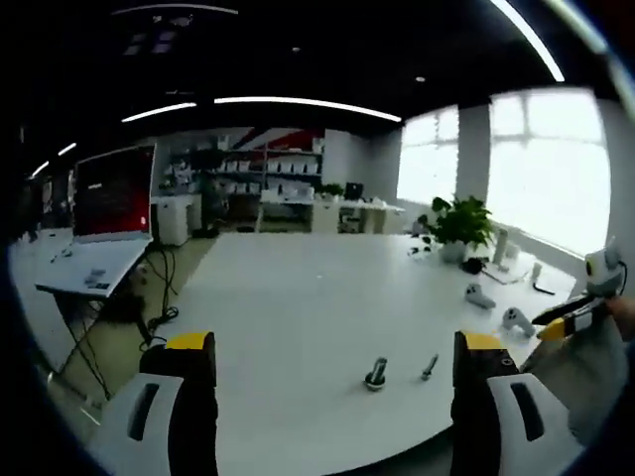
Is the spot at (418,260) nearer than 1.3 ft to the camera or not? nope
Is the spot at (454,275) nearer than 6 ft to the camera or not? yep
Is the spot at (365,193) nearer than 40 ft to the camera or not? yep
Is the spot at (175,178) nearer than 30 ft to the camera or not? yep
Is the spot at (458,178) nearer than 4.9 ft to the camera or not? nope
